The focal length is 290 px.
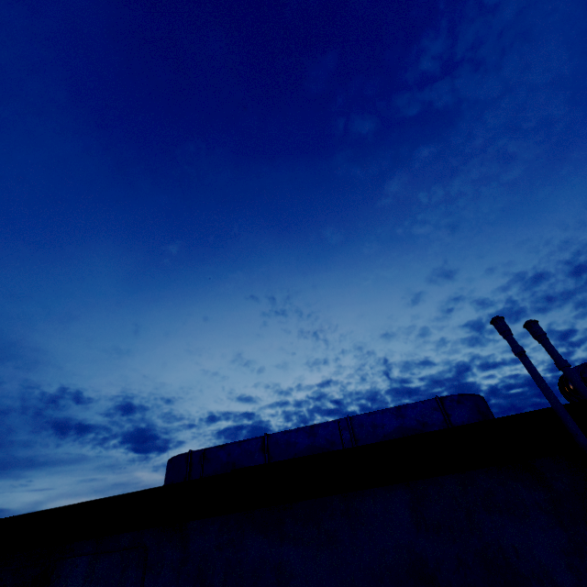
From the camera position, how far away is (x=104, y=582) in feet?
7.20

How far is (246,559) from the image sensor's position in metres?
2.03

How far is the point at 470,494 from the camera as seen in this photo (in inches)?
75.0

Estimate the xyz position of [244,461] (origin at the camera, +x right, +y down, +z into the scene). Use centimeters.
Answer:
(-57, 194, 339)

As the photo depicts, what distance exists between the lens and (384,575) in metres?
1.79

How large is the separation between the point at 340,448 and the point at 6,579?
304cm

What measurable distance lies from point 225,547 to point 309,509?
2.19 feet

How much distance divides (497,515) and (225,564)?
183cm

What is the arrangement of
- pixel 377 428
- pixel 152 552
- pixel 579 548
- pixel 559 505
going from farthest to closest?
pixel 377 428 → pixel 152 552 → pixel 559 505 → pixel 579 548

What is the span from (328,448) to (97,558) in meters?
2.16

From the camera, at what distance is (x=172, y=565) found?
2.13 m

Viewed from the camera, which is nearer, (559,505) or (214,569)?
(559,505)

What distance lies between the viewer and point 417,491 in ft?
6.54

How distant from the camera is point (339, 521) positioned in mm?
2014

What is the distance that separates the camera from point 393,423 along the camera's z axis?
3.19 meters

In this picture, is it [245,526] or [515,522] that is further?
[245,526]

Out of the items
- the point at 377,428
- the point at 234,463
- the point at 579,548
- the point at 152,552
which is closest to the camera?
the point at 579,548

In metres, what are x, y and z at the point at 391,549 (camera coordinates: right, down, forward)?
(0.62, 1.62, 1.85)

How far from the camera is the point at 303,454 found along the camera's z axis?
326cm

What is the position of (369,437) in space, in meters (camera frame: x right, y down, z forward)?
(0.82, 1.55, 3.18)

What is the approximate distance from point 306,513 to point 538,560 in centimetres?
136

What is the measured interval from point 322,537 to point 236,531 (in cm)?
64

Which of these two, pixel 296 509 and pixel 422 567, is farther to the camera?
pixel 296 509
